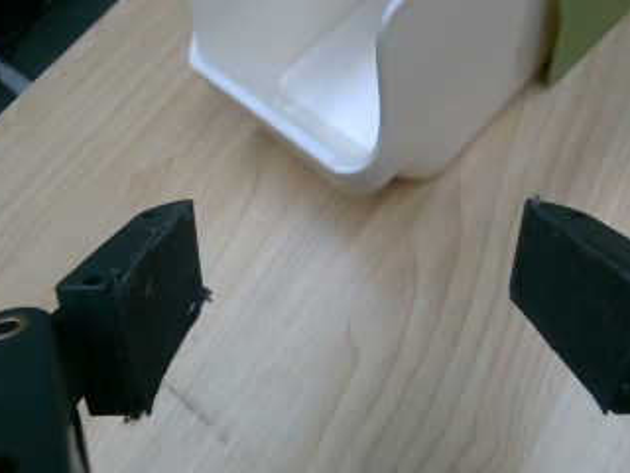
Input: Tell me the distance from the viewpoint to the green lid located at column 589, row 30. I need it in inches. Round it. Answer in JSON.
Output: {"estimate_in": 8}
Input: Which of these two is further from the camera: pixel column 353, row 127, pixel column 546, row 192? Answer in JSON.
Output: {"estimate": "pixel column 353, row 127"}
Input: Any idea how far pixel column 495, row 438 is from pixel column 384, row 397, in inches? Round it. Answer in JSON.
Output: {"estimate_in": 2}
